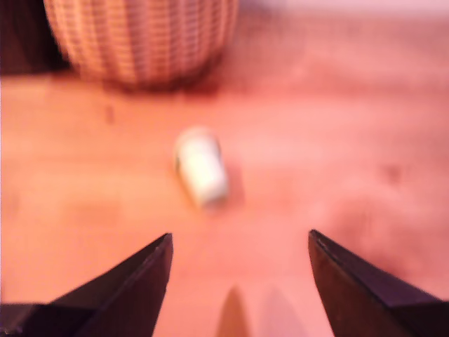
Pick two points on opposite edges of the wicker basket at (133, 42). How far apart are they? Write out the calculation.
Real span ≈ 16.4 cm
Opposite edges: (58, 43), (226, 43)
Span in the image = 226 - 58 = 168 px
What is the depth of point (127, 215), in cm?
21.9
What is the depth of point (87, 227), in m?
0.21
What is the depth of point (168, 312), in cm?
17.7
